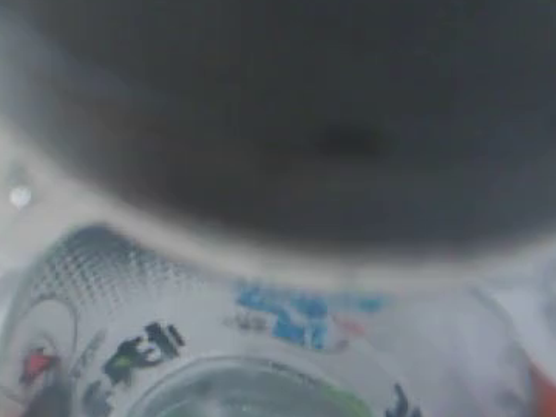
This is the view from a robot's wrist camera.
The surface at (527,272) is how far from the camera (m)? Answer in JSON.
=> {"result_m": 0.263}
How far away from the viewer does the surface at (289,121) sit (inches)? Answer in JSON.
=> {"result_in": 10.6}
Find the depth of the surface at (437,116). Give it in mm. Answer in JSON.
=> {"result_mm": 279}
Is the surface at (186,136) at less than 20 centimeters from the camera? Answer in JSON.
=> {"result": false}
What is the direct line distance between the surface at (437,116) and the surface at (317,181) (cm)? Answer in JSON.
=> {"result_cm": 5.0}
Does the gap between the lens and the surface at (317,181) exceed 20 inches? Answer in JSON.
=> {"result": false}
